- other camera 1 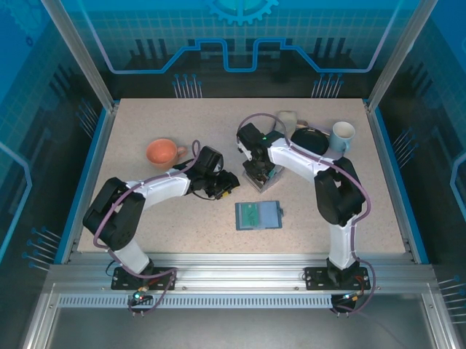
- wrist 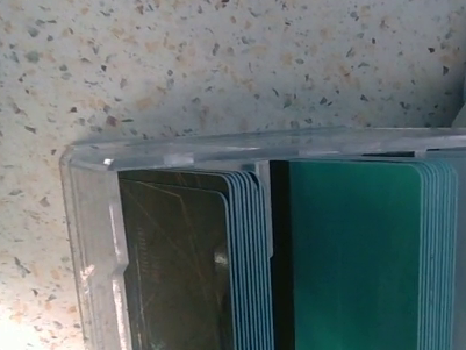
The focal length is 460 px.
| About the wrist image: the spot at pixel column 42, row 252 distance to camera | 14 cm |
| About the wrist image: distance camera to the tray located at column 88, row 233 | 14 cm |
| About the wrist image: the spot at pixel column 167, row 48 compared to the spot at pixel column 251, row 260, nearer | the spot at pixel column 251, row 260 |
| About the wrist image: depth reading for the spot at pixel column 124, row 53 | 14 cm |
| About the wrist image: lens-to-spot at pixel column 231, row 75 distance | 15 cm |
